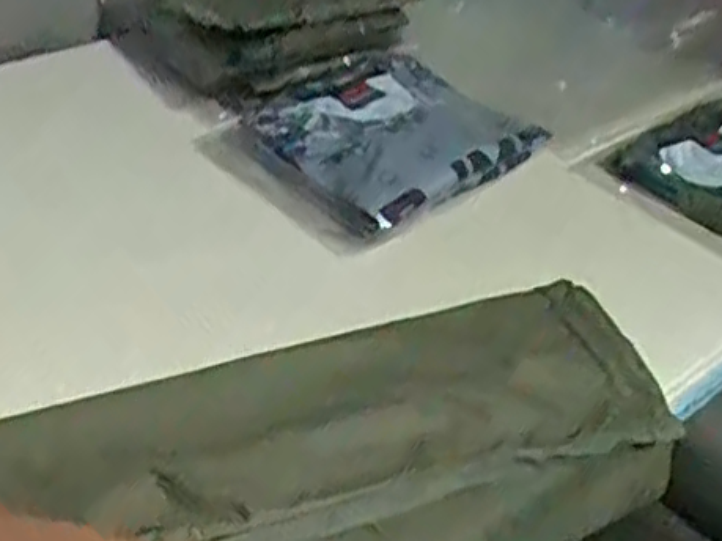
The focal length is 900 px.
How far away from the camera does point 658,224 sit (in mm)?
720

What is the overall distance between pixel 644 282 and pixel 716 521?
1.075 m

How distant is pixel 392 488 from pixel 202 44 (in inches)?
17.00

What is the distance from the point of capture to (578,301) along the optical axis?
600 millimetres

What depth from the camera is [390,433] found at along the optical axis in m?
0.487

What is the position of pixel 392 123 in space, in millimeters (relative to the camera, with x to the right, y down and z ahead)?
(25, -118, 721)

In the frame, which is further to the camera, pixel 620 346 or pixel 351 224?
pixel 351 224

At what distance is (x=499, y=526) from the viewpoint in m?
0.480

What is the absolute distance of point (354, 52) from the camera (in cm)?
78.2

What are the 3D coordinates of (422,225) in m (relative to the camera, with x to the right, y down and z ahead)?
(0.046, -0.034, 0.676)

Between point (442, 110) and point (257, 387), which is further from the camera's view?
point (442, 110)

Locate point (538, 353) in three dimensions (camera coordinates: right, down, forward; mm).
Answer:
(111, 51, 561)

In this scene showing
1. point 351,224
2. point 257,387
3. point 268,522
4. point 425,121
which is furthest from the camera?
point 425,121

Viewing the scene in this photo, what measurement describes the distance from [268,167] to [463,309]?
20.7 cm

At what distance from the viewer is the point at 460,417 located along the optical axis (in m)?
0.530

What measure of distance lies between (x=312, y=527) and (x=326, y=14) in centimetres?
46.1

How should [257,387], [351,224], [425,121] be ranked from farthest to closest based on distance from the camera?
[425,121] > [351,224] > [257,387]

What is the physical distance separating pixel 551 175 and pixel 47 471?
1.593 feet

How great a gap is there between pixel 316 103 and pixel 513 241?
0.243m

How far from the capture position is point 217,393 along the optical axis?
0.541 meters

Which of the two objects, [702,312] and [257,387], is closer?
[257,387]

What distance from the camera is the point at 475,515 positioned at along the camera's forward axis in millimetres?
478

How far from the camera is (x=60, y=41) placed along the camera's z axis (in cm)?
79.8
